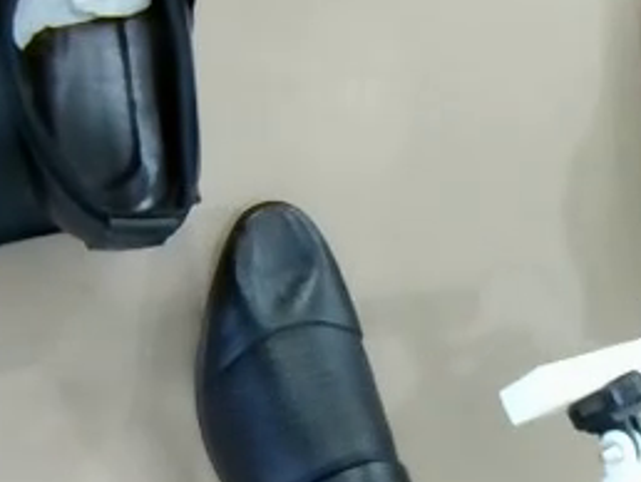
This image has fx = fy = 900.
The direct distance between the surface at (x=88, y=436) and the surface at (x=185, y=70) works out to 0.218 metres.
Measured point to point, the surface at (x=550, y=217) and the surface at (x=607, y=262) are 0.053 metres apart.
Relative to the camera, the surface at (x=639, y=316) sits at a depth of 0.571 metres.
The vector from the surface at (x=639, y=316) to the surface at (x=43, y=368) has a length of 0.375 metres.
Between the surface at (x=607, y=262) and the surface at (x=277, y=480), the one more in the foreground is the surface at (x=277, y=480).
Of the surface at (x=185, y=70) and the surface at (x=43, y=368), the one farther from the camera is the surface at (x=43, y=368).
